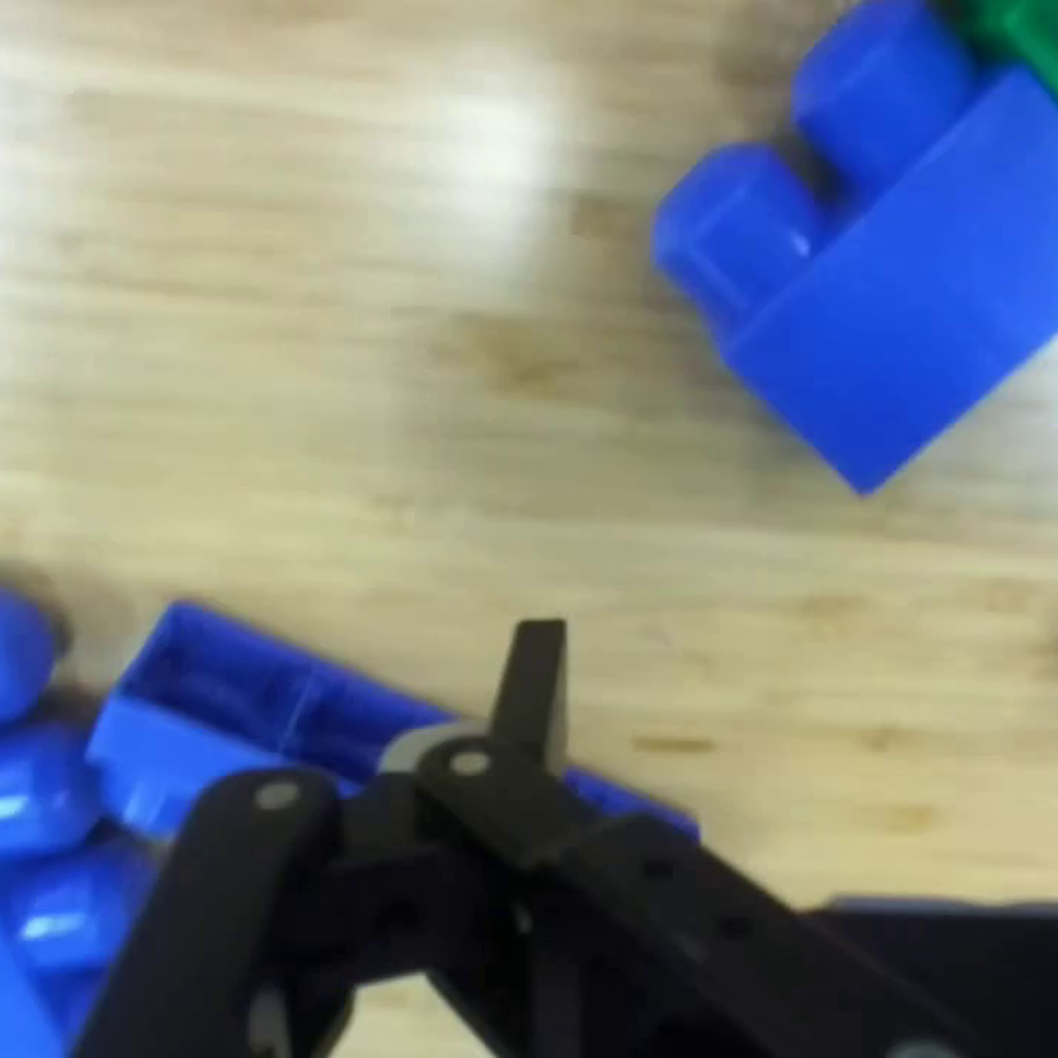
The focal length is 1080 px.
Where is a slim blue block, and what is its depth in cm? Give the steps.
Pixel: (885, 291)
Opposite edges: (730, 367), (1045, 92)
Size in the image = sqrt((1045 - 730)**2 + (367 - 92)**2) = 418 px
Real size ~ 5.9 cm
Distance from the camera = focal length * real size / size in the image = 1080 * 5.9 / 418 = 15.2 cm
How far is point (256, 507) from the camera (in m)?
0.215
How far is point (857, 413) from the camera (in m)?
0.173
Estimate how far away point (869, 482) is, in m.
0.179
